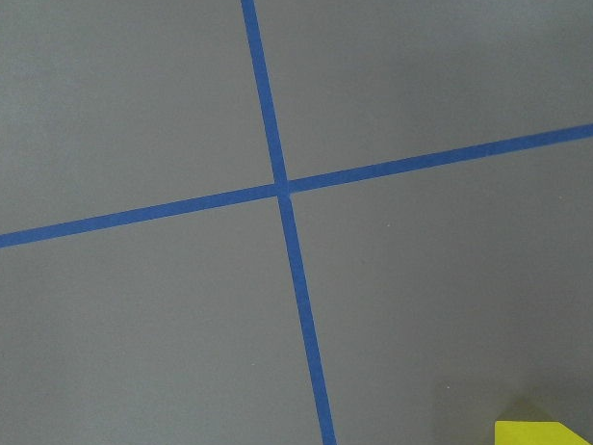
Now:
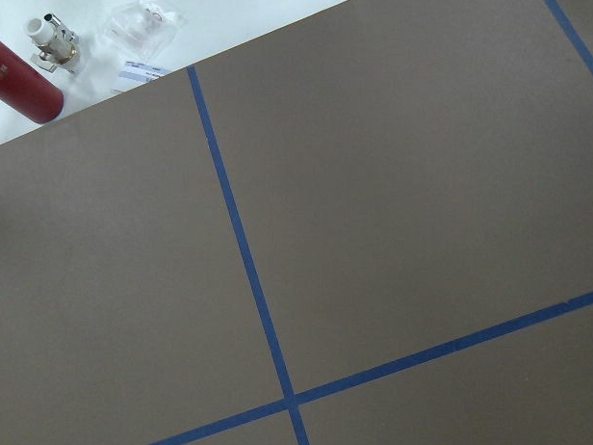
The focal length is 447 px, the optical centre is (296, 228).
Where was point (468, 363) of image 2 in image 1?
[501, 171]
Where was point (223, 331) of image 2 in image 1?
[206, 92]
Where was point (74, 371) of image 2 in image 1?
out of view
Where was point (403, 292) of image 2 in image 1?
[443, 77]
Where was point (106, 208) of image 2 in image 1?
out of view
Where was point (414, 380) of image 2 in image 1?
[435, 182]
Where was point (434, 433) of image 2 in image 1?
[446, 242]
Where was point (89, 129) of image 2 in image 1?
out of view
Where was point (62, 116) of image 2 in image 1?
out of view
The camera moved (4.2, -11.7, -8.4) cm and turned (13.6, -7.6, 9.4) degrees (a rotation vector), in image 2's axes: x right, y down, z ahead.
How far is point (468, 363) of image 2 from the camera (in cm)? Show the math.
Same point in image 1: (501, 171)
Lens distortion: small
Without the rotation = (501, 171) rotated by (-13.6, 7.6, -9.4) degrees = (571, 237)
Parallax in y = 237 − 363 = -126 px
Pixels from centre = 237 − 228 = 9 px
Depth = (focal length × move down − pixels from centre × move ahead) / parallax = (447 × (-11.7) − 9 × (-8.4)) / (-126) = (-5229.9 − (-75.6)) / (-126) = -5154.3 / (-126) = 40.9 cm
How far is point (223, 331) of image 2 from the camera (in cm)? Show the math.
Same point in image 1: (206, 92)
Lens distortion: small
Without the rotation = (206, 92) rotated by (-13.6, 7.6, -9.4) degrees = (257, 214)
Parallax in y = 214 − 331 = -117 px
Pixels from centre = 214 − 228 = -14 px
Depth = (focal length × move down − pixels from centre × move ahead) / parallax = (447 × (-11.7) − (-14) × (-8.4)) / (-117) = (-5229.9 − 117.6) / (-117) = -5347.5 / (-117) = 45.7 cm
